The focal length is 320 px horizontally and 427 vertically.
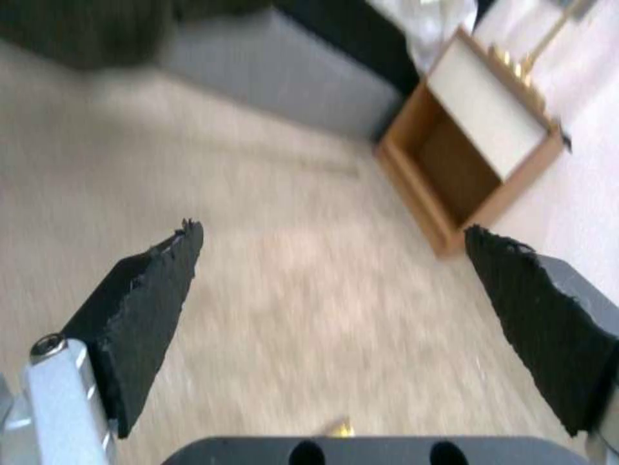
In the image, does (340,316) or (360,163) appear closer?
(340,316)

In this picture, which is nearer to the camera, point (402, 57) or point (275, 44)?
point (275, 44)

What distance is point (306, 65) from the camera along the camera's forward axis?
0.849m

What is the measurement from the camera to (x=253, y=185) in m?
0.671

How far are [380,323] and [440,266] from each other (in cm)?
47.8

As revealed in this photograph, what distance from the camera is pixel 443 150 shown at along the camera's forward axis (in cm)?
131.7

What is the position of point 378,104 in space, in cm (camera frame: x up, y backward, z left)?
(35.1, -115.3, -24.9)

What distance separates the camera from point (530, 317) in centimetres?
9.2

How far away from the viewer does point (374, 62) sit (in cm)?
103.8

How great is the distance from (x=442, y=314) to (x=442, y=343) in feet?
0.320

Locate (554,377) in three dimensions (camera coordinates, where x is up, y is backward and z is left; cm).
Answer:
(-2.9, -8.4, -6.6)

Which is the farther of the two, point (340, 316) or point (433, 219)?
point (433, 219)

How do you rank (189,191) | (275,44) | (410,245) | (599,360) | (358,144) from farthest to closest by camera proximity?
(358,144)
(410,245)
(275,44)
(189,191)
(599,360)

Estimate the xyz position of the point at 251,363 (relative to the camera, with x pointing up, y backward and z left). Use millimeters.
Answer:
(-140, -444, 84)

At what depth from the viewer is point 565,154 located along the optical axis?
1.100 m

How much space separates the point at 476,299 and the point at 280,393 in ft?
2.942

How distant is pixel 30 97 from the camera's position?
45.6 centimetres

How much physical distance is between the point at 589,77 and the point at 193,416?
4.601 ft

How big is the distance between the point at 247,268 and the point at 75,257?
23.9 centimetres

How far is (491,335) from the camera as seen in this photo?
1008mm

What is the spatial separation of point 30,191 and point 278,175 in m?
0.462

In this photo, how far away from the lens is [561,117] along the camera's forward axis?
1.109 meters

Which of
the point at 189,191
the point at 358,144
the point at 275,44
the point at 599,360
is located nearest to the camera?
the point at 599,360
